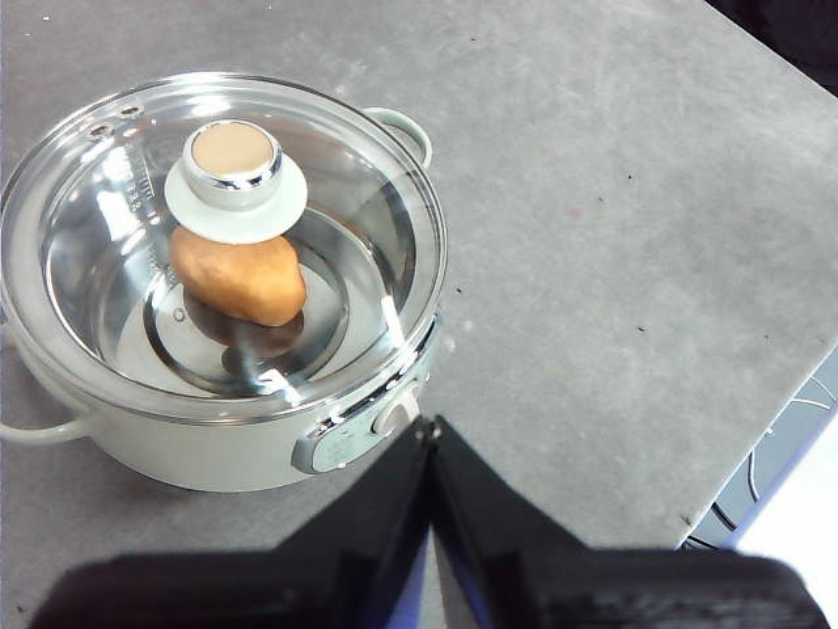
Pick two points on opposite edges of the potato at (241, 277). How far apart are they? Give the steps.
Actual span ≈ 7.9 cm
Endpoints: (175, 271), (304, 283)
Apparent span = sqrt((304 - 175)^2 + (283 - 271)^2) = 130 px
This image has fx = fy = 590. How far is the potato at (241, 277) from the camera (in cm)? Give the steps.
Depth = focal length * actual span / apparent span = 590 * 7.9 / 130 = 35.9 cm
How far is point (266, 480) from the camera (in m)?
0.355
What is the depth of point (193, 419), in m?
0.286
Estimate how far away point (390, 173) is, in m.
0.393
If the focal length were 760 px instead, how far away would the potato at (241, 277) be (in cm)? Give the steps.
Depth = focal length * actual span / apparent span = 760 * 7.9 / 130 = 46.2 cm
